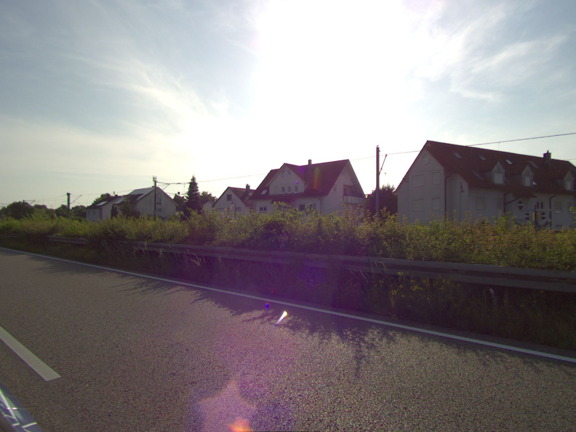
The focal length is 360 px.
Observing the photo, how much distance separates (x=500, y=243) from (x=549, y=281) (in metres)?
1.05

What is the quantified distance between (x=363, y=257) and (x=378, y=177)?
19.5 metres

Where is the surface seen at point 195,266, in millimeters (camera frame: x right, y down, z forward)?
(-2462, 1295, 9519)

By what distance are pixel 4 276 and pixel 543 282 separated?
12469 millimetres

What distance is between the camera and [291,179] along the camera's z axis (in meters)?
53.6

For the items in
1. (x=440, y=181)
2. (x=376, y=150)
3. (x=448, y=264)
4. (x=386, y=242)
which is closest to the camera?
(x=448, y=264)

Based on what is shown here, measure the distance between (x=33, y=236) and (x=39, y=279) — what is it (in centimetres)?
1299

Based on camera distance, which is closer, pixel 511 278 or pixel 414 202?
pixel 511 278

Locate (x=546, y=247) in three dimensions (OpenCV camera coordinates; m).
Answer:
(4.10, 0.48, 5.72)

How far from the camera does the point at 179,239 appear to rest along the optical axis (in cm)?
1076

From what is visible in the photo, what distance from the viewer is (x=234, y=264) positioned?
30.0 ft

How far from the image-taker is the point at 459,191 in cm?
3777

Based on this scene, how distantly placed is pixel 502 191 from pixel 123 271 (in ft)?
133

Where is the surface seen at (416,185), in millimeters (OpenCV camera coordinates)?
(14875, -3445, 41763)

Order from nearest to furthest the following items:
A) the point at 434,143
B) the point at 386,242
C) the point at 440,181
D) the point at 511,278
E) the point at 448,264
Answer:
the point at 511,278 → the point at 448,264 → the point at 386,242 → the point at 440,181 → the point at 434,143

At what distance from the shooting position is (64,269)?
11137 millimetres

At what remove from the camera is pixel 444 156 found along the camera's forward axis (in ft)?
130

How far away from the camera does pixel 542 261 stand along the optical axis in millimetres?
4911

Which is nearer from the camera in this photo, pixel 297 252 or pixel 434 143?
pixel 297 252

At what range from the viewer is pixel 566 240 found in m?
5.99

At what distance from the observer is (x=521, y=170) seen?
134 feet

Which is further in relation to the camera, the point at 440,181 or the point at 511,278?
the point at 440,181

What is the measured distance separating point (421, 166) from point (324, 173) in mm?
15646
